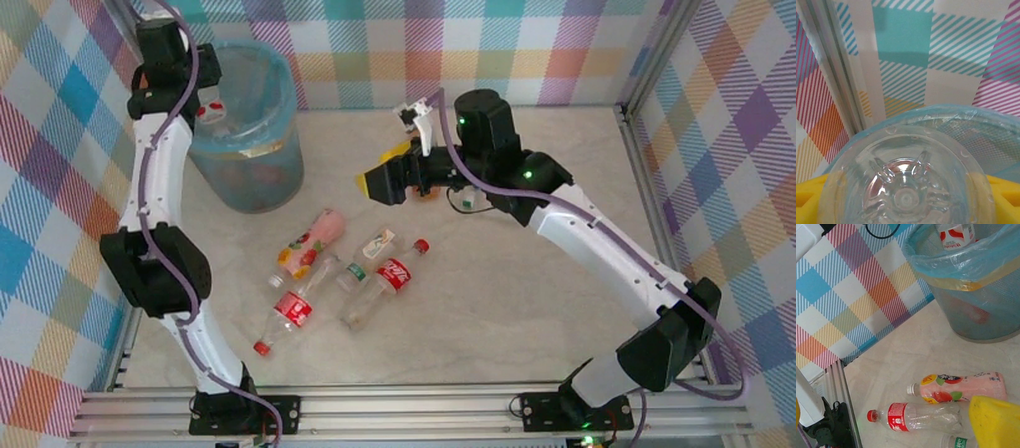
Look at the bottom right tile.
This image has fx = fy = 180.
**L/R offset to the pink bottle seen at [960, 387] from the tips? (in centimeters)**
right by 16.2cm

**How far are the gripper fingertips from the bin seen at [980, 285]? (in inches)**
approximately 11.8in

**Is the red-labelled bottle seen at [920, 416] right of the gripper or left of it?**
right

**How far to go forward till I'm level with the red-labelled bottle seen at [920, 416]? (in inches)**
approximately 8.5in

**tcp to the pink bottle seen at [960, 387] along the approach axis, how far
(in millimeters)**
approximately 229mm

